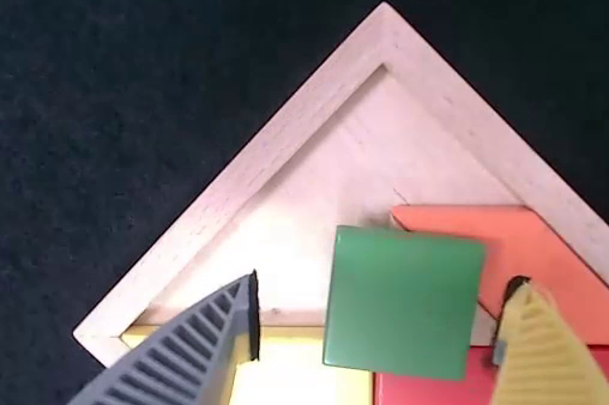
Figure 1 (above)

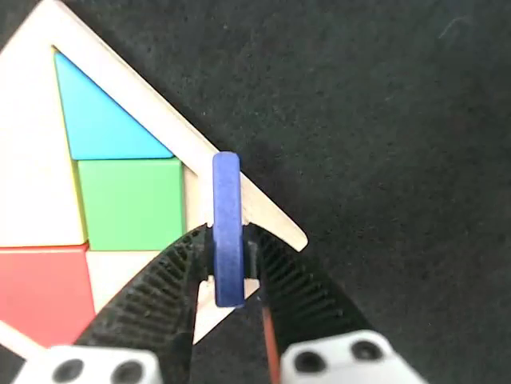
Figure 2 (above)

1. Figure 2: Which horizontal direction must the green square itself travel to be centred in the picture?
right
